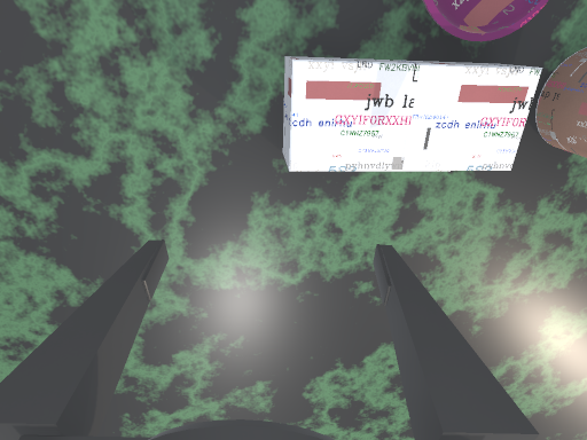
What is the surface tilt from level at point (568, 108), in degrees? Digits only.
90
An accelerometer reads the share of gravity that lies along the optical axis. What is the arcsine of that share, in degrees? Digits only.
63
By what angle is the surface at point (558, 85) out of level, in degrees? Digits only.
90
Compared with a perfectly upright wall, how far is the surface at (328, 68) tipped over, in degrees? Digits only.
89
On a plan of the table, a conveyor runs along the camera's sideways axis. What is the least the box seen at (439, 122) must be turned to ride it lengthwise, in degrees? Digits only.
2
